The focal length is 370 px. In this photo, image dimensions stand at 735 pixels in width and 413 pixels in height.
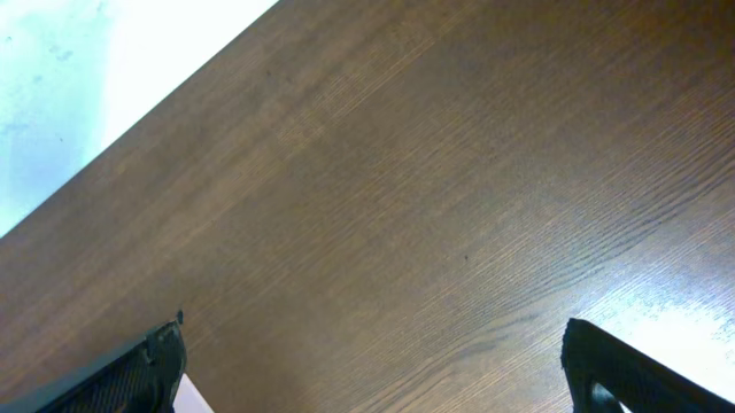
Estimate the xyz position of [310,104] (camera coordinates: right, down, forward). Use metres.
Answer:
(-0.056, -0.106, 0.392)

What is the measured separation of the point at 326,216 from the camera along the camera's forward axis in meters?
0.385

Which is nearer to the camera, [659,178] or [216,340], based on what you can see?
[659,178]

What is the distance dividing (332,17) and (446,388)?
0.396 m

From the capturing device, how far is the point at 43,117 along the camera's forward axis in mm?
387

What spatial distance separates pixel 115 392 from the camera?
0.228 feet

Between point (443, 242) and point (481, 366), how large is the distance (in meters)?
0.125

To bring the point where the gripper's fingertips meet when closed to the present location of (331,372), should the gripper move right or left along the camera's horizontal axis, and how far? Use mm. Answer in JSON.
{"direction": "left", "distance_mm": 33}

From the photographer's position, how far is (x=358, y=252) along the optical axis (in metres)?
0.379

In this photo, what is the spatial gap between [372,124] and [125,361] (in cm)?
33.5

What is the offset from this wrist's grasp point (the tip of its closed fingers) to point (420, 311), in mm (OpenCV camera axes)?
(56, 70, 274)

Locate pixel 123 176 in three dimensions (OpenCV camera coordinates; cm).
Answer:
(-27.2, -3.3, 41.8)

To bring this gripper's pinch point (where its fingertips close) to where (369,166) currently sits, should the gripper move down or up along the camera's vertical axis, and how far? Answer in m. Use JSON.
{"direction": "up", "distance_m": 0.074}

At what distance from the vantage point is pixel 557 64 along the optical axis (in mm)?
360

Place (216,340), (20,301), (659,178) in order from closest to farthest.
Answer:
(659,178) < (216,340) < (20,301)

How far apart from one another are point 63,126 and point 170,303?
0.222 metres

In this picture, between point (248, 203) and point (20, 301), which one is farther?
point (20, 301)

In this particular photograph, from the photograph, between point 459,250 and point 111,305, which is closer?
point 459,250

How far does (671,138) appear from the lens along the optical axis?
13.53 inches

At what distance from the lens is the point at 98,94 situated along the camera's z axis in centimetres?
39.2

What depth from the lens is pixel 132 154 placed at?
41.8 centimetres

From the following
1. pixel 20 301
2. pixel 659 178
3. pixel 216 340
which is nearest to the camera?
pixel 659 178

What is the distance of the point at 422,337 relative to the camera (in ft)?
1.205

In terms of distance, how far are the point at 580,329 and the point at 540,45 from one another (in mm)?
354

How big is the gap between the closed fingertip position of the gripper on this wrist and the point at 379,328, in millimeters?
293

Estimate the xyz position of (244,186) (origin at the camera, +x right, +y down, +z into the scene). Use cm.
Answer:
(-12.8, -2.0, 39.8)
